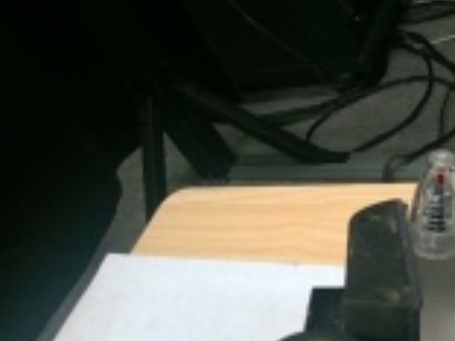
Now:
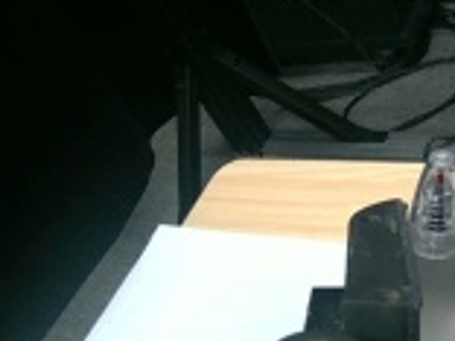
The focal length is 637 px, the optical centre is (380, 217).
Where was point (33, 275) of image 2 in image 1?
[2, 309]
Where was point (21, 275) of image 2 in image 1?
out of view
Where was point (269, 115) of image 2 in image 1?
[233, 141]
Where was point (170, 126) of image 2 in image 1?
[135, 157]
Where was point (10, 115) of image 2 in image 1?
out of view
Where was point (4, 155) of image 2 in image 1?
out of view
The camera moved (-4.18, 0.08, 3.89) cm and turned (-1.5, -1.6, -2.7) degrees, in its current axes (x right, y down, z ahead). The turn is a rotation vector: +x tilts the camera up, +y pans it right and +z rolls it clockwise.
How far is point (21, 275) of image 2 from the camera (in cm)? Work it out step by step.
In image 1: out of view, so can't triangulate
Depth ~ 120.6 cm
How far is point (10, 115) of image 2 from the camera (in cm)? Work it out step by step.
In image 1: out of view, so can't triangulate
Depth ~ 116.9 cm
